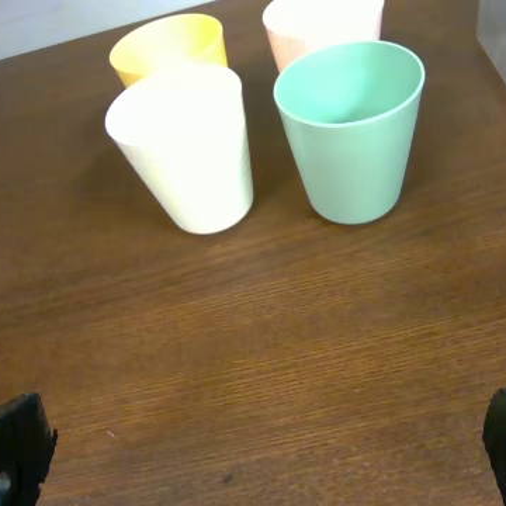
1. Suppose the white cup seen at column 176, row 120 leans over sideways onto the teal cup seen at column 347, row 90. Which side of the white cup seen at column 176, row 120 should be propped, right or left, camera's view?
right
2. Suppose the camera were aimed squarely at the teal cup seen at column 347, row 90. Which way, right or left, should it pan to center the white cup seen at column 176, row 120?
left
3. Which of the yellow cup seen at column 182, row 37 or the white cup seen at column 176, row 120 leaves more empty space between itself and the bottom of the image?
the yellow cup
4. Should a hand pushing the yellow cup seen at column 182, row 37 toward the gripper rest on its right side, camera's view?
no
